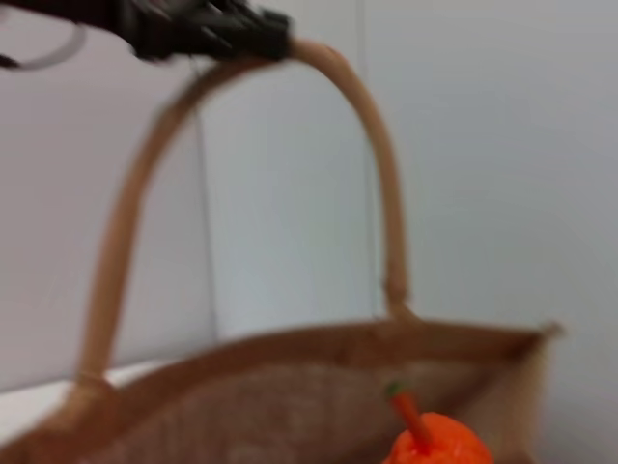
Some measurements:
What's nearer the camera in this picture, pixel <104, 175> or pixel <429, 366>? Tell me briefly.
Pixel <429, 366>, by the look of it.
State how much farther from the camera pixel <258, 239> is than pixel <490, 246>. (Unit: m) Tell me briefly.
0.363 meters.
Calculate the distance from pixel <429, 366> to pixel <262, 143>. (Unit: m) Tell me briefly.
Roughly 0.489 meters in a straight line.
distance camera pixel <262, 143>
(Unit: m) Answer in a sentence.
It's 0.773 meters away.
Judging from the image, how far is pixel <490, 246> from pixel <104, 175>? (Unit: m) Tell me briefly.
roughly 0.571 meters
How far is pixel <13, 135> from me, looking through this camera? (Unit: m) Tell me briefly.
0.751 meters or so.
Camera-to-pixel <37, 77> range? (Unit: m) Tell me briefly.
Close to 0.764 meters.
